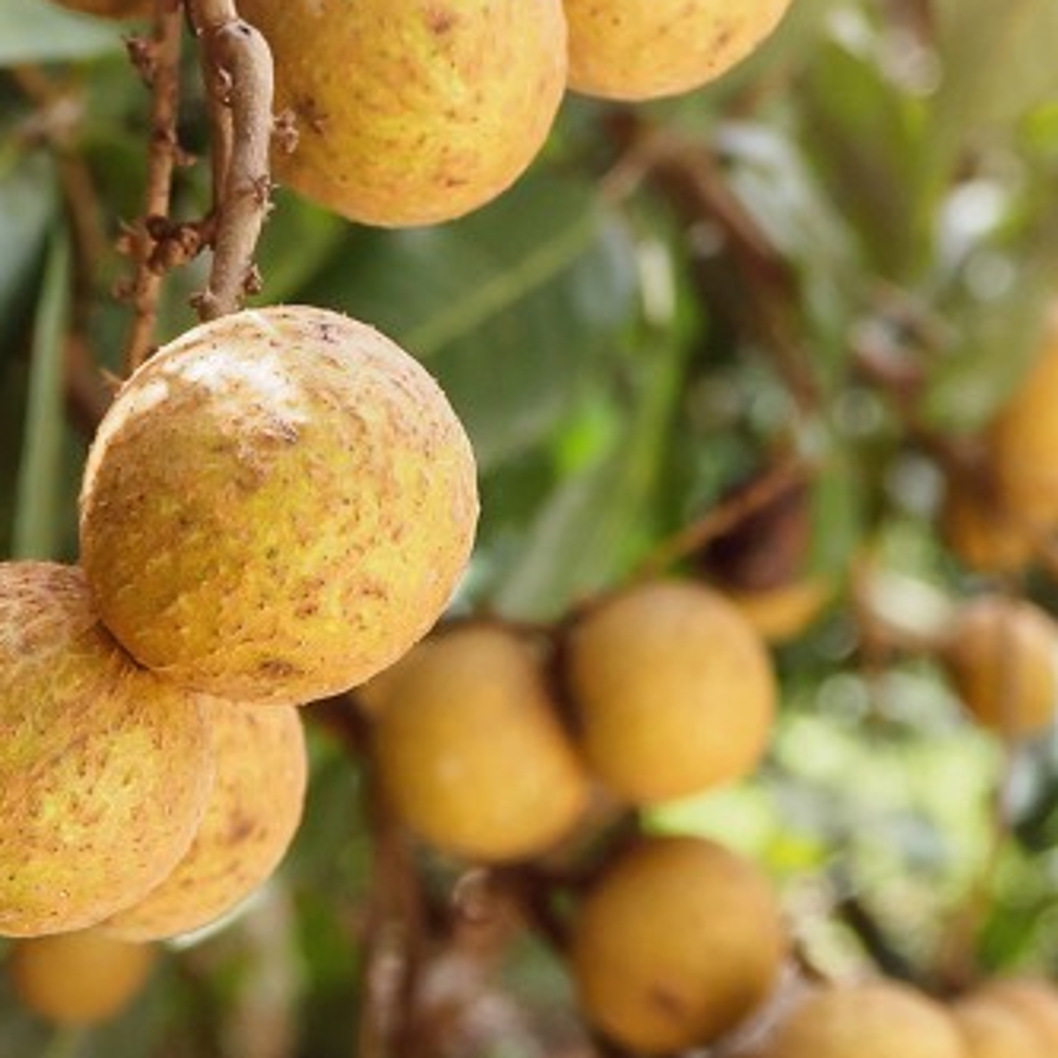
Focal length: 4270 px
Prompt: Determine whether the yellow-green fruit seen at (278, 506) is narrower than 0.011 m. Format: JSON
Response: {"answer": false}

